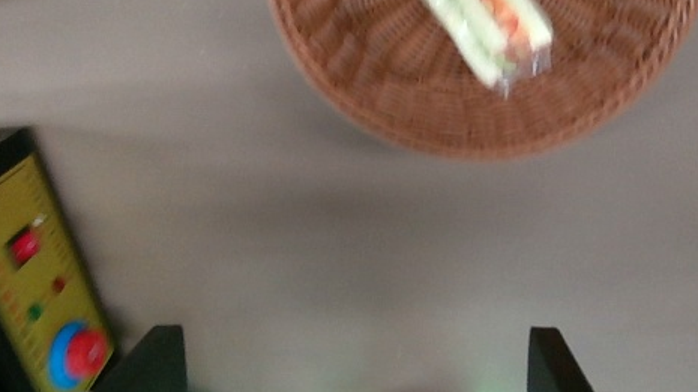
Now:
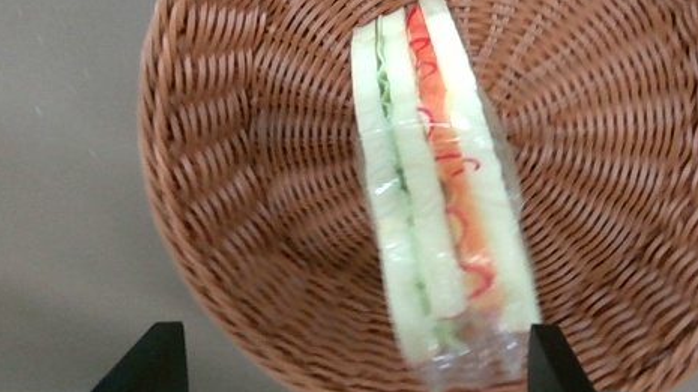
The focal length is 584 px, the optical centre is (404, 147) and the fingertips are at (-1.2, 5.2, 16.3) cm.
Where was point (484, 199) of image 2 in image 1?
out of view
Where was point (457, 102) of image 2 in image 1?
out of view
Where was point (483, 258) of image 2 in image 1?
[508, 14]
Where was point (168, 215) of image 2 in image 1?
[317, 74]
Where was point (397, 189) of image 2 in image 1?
out of view
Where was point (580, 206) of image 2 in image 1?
out of view
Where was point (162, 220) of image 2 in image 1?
[314, 79]
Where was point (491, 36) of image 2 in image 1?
out of view
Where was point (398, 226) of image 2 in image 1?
[456, 17]
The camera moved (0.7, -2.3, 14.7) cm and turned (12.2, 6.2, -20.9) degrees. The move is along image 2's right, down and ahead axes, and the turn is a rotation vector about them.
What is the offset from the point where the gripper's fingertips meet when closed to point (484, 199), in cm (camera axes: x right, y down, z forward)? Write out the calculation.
Same point in image 1: out of view, so can't triangulate
Depth by eye ≈ 20.3 cm
Right of the camera = (x - centre x) * depth / focal length = (484 - 404) * 20.3 / 584 = 2.8 cm
Down from the camera = (y - centre y) * depth / focal length = (199 - 147) * 20.3 / 584 = 1.8 cm
From the fingertips = (right, down, depth) - fingertips = (2.8, 1.8, 20.3) - (-1.2, 5.2, 16.3) = (4.0, -3.4, 4.0) cm
Between the fingers? no
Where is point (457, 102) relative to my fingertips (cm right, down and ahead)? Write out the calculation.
Same point in image 1: out of view, so can't triangulate
Depth by eye ≈ 22.2 cm
Right of the camera = (x - centre x) * depth / focal length = (457 - 404) * 22.2 / 584 = 2.0 cm
Down from the camera = (y - centre y) * depth / focal length = (102 - 147) * 22.2 / 584 = -1.7 cm
From the fingertips = (right, down, depth) - fingertips = (2.0, -1.7, 22.2) - (-1.2, 5.2, 16.3) = (3.2, -6.9, 5.9) cm
Between the fingers? no
